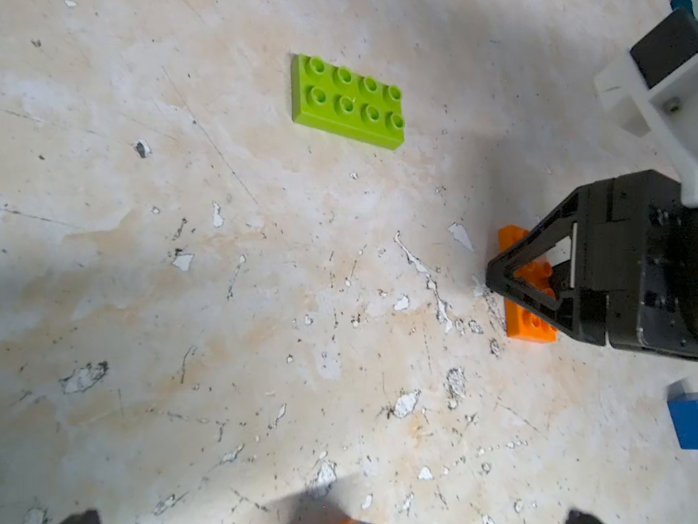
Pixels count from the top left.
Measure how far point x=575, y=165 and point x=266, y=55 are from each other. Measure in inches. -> I get 10.1 in.
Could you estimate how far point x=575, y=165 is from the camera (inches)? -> Approximately 14.9 in.
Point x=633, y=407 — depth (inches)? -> About 13.2 in.
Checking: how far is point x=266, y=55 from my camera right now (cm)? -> That's 24.3 cm.
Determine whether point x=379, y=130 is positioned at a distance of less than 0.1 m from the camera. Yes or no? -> no
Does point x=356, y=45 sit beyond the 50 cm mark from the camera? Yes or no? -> no
